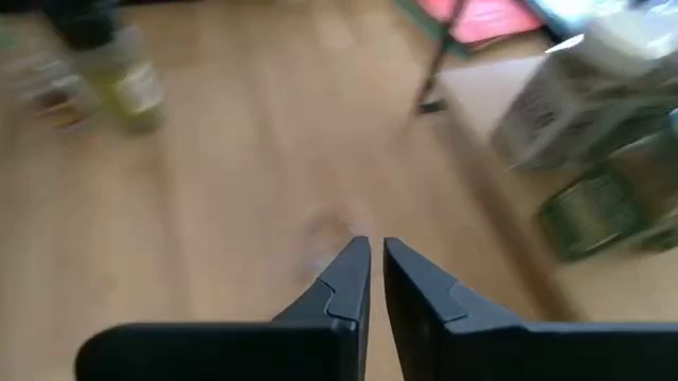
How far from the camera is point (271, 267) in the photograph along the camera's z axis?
24.7cm

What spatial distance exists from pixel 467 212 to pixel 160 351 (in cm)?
28.3

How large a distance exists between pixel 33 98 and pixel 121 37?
8.8 centimetres

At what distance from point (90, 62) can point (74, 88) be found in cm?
6.7

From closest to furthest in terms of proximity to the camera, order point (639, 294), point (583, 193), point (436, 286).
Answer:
point (436, 286) → point (583, 193) → point (639, 294)

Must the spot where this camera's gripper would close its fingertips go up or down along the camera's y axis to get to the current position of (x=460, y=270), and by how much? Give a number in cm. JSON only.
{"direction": "down", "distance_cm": 4.2}

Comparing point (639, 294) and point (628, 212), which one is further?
point (639, 294)

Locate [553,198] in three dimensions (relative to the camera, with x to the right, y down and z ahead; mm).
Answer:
(134, 4, 221)

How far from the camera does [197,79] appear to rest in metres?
0.33

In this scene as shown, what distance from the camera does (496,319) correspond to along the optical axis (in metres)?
0.06

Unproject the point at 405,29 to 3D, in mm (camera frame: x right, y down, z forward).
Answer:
(71, -192, 403)

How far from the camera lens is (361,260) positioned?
0.09 m

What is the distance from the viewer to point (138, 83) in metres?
0.26

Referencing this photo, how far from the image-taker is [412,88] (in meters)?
0.36

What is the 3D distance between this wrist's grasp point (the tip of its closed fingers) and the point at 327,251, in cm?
15.3

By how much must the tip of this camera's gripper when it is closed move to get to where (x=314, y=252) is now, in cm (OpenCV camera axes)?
(-3.4, 2.6, 14.8)

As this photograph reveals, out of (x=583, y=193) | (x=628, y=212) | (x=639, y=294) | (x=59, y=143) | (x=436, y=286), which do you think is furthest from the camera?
(x=59, y=143)

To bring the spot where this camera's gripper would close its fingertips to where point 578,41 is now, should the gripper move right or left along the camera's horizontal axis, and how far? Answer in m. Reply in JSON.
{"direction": "right", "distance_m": 0.117}

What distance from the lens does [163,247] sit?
0.803 feet

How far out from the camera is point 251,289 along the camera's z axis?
0.24 m

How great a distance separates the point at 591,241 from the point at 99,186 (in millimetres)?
340

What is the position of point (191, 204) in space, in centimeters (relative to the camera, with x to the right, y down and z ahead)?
(-11.8, 1.0, 26.3)

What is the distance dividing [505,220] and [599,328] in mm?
278

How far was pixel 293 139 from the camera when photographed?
306mm

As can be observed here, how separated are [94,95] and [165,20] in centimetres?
15.4

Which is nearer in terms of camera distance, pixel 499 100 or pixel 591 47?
pixel 591 47
